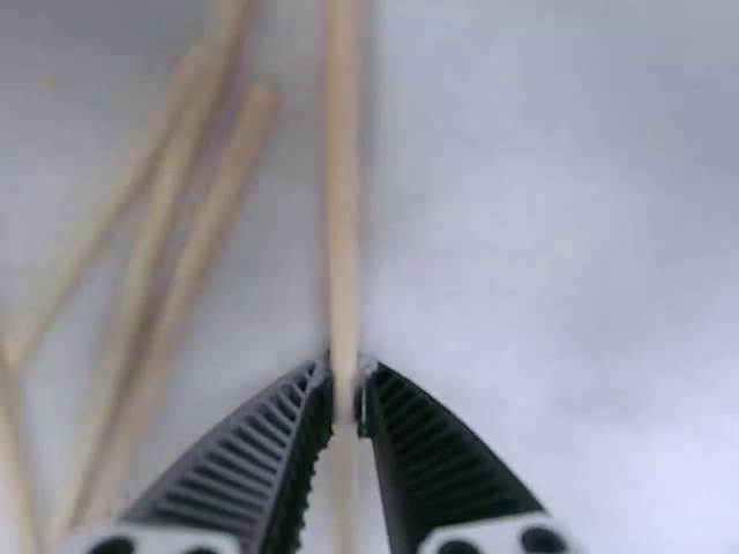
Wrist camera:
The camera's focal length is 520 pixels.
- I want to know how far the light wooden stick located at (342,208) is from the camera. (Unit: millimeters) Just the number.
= 114
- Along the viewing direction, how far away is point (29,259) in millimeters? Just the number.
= 117
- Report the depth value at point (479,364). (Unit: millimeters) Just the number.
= 131
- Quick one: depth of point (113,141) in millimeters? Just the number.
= 107
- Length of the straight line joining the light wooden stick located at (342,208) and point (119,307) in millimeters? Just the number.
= 58
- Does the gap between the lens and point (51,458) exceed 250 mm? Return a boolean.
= False
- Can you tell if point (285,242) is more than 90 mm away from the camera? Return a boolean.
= True
